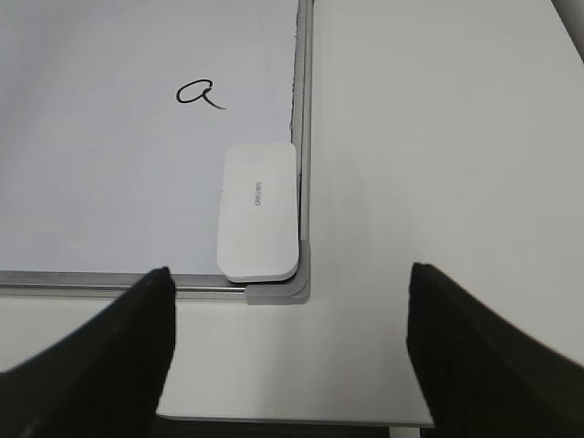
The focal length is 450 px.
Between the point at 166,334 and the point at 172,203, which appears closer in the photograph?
the point at 166,334

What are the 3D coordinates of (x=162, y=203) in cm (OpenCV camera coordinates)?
(-11.7, 0.1, 40.0)

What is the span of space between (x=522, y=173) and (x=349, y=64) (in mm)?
217

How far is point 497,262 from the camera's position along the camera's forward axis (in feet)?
1.169

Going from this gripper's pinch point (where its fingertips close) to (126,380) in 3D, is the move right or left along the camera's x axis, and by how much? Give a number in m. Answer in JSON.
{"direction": "left", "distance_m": 0.032}

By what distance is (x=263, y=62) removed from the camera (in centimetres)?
50.2

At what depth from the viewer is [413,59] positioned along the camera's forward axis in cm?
50.2

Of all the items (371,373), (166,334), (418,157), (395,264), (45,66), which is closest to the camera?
(166,334)

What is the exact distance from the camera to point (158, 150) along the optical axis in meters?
0.436

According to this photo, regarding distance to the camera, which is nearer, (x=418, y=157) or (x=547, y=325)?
(x=547, y=325)

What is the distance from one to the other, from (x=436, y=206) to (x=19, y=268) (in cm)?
35.2

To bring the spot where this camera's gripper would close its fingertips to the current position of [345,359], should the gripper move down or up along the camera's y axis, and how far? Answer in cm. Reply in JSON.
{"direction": "down", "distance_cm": 8.6}

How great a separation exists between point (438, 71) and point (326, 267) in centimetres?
26.6

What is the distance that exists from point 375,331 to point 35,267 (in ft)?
0.908

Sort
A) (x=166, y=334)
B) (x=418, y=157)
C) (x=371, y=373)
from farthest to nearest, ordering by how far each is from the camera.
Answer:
(x=418, y=157), (x=371, y=373), (x=166, y=334)

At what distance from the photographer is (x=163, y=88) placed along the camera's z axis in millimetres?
486

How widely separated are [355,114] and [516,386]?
40.9cm

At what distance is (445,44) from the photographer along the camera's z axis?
0.514 meters

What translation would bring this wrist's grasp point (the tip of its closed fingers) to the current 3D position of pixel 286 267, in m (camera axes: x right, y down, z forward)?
(-0.005, 0.022, 0.201)

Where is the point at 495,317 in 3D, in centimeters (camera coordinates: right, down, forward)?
(4.1, 2.3, 9.1)

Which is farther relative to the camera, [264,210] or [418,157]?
[418,157]

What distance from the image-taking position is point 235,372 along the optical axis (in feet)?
1.049

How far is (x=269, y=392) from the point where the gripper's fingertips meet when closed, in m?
0.218

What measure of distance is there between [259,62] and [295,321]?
299mm

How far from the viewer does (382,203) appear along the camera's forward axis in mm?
395

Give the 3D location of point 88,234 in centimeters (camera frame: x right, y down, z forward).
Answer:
(-17.5, 2.8, 38.4)

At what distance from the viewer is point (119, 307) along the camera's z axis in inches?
3.73
